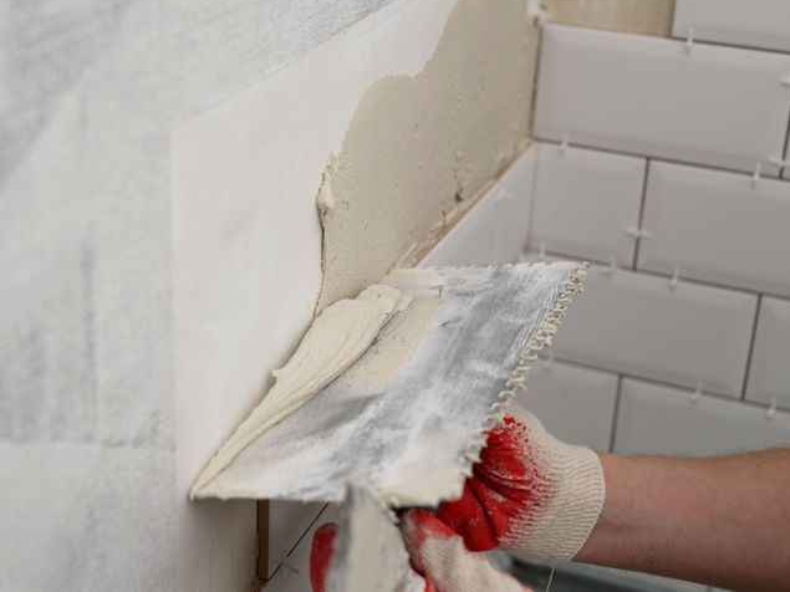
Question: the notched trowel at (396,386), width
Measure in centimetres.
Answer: 12.9

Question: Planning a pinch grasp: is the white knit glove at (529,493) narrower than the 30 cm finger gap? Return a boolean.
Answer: True

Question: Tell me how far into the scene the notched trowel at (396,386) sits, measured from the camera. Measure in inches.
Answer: 39.6

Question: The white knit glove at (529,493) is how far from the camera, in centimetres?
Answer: 109.6

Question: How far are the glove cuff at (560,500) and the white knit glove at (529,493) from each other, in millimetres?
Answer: 28

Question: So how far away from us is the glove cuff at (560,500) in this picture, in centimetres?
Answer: 111.3

